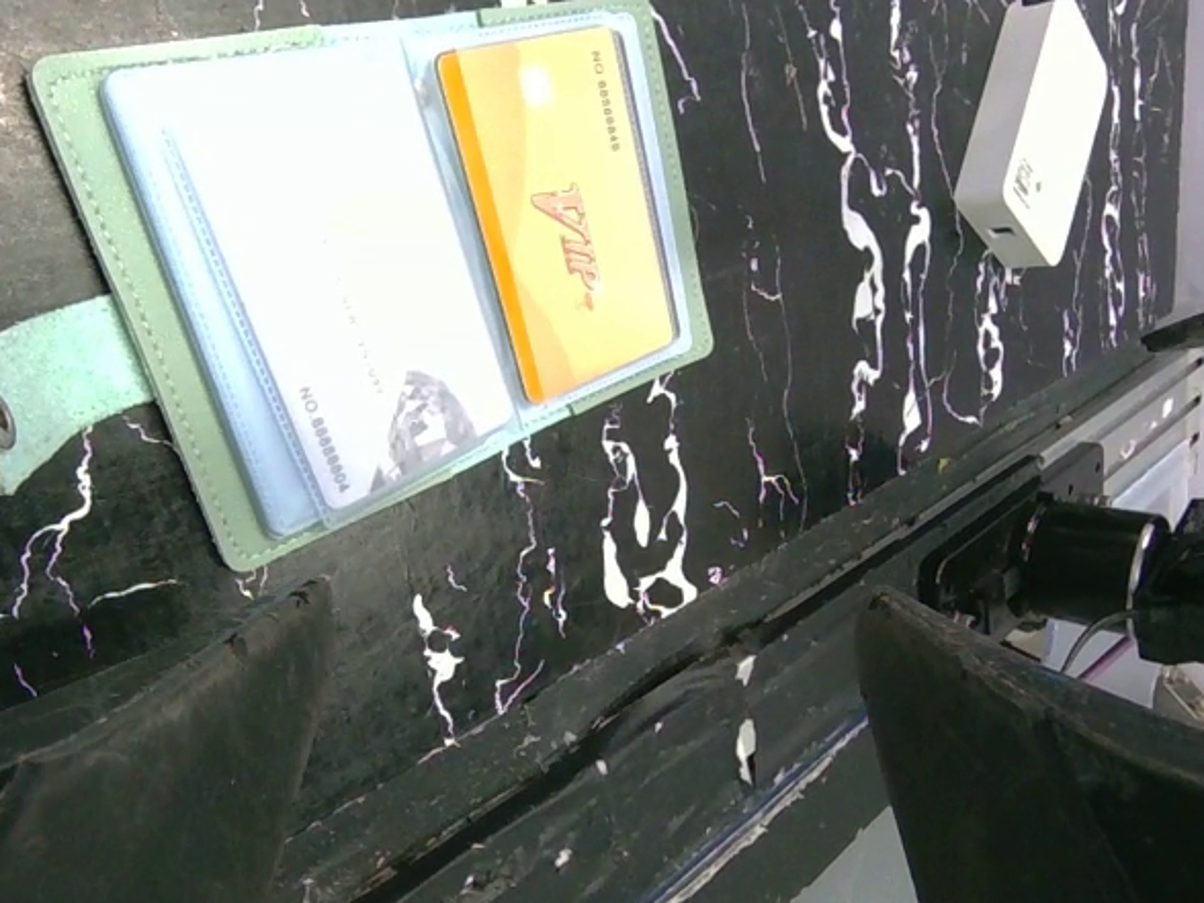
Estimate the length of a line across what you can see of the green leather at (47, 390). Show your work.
Actual span ≈ 2.1 cm
Endpoints: (11, 328), (73, 434)
Span in pixels = √((73 - 11)² + (434 - 328)²) = 123 px
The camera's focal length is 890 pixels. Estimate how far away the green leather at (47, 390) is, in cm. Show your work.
Depth = focal length · actual span / span in pixels = 890 · 2.1 / 123 = 15.2 cm
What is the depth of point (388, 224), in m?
0.199
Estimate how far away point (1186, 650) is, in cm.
37.9
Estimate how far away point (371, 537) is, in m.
0.217
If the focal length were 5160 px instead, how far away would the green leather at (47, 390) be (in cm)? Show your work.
Depth = focal length · actual span / span in pixels = 5160 · 2.1 / 123 = 88.1 cm
